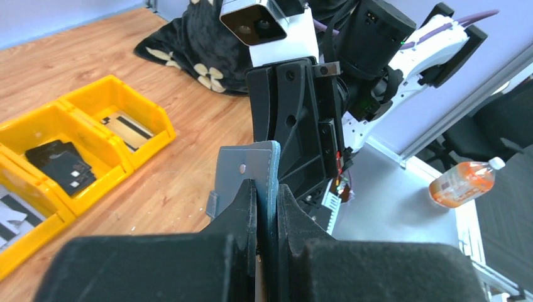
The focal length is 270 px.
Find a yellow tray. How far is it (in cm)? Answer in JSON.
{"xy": [104, 182], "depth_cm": 46.3}
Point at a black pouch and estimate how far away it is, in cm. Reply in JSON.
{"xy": [60, 168], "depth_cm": 47.7}
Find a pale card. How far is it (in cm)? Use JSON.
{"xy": [129, 128], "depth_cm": 58.3}
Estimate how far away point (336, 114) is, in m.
0.216
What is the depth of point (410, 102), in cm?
80.6
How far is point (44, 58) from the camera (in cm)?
62.0
